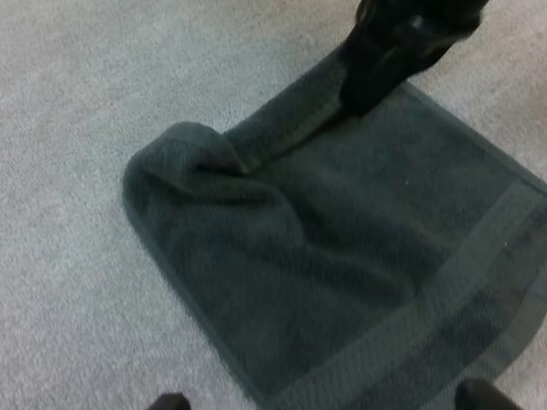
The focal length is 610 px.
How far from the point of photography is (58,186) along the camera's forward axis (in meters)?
0.385

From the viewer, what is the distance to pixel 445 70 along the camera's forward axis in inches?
18.39

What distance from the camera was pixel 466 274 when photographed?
397 millimetres

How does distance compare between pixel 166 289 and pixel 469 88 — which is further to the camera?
pixel 469 88

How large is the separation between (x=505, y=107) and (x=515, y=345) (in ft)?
0.595

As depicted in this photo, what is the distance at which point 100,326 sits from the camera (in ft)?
1.161

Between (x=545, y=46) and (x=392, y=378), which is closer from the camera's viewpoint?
(x=392, y=378)

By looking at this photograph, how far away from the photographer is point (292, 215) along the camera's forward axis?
0.393 meters

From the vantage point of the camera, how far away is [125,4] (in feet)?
1.473

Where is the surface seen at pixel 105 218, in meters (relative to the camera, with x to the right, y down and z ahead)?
(-0.103, 0.008, 0.381)

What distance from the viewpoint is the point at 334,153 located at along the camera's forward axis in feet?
1.374

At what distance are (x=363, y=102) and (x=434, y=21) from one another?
0.093 metres

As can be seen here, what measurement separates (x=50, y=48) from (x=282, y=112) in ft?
0.534

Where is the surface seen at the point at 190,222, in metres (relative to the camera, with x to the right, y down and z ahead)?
(-0.052, 0.011, 0.384)

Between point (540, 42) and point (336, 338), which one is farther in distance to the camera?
point (540, 42)

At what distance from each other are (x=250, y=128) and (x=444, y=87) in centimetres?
15.6

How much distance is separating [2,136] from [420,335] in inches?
11.39

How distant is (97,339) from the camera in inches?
13.81

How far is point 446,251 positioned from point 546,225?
0.263ft

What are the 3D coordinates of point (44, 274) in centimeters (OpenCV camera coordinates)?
(-13.3, 4.0, 36.2)

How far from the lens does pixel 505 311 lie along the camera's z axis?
390 millimetres
